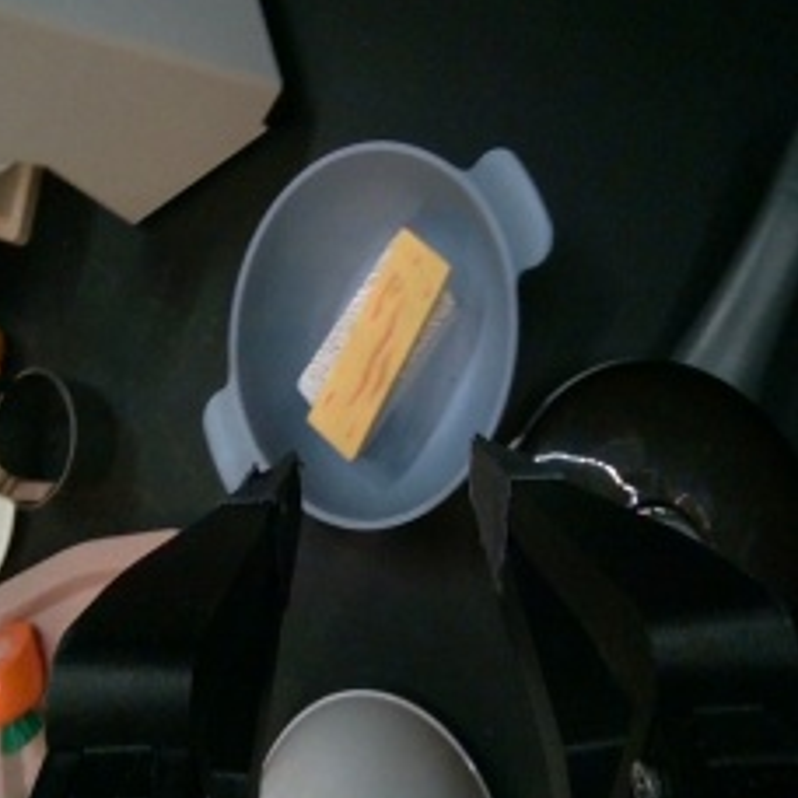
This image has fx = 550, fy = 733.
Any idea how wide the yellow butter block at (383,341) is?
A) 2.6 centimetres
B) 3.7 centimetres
A
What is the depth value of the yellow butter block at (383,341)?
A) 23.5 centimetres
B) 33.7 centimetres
A
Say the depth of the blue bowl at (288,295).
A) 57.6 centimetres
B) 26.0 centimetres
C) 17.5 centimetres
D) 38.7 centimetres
B
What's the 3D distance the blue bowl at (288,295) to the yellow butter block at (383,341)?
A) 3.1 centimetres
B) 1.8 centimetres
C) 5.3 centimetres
C
